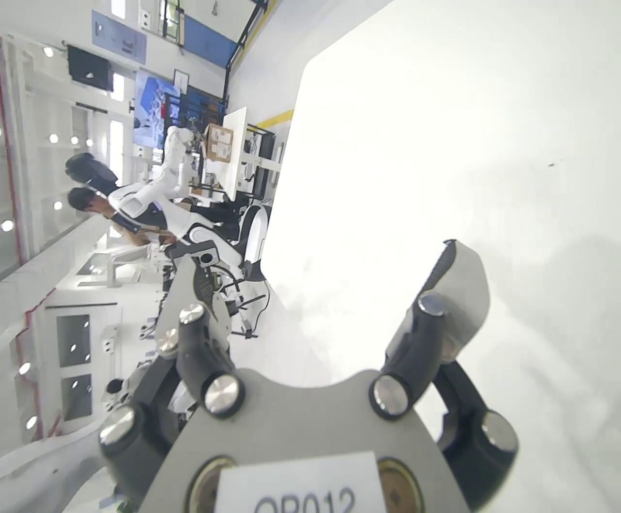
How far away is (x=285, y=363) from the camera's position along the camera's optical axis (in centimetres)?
192.2

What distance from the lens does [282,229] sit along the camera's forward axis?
582mm

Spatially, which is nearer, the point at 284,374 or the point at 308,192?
the point at 308,192

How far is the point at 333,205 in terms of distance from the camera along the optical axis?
410mm

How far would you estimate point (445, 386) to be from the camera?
3.04 inches

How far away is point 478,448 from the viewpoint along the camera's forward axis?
61 mm

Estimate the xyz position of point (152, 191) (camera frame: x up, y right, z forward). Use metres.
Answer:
(0.339, -1.051, 1.399)

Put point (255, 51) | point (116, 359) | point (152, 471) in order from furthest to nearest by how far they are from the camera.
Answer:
1. point (116, 359)
2. point (255, 51)
3. point (152, 471)

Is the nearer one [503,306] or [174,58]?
[503,306]

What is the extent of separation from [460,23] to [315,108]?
0.302 metres

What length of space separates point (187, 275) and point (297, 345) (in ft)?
6.079

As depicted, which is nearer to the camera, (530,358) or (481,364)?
(530,358)

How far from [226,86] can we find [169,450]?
575.8 centimetres

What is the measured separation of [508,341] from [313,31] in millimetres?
2476

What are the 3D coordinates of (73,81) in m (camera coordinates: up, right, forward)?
(2.844, -4.247, 3.750)

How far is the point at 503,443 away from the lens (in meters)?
0.061

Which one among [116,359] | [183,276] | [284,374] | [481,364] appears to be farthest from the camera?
[116,359]

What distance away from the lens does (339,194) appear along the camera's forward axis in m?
0.394

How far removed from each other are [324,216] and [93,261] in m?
6.691

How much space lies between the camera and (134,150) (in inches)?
176.22

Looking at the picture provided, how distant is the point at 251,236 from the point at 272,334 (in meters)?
1.048

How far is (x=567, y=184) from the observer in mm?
167

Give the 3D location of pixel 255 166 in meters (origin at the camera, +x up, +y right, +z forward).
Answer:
(0.963, -0.722, 2.719)
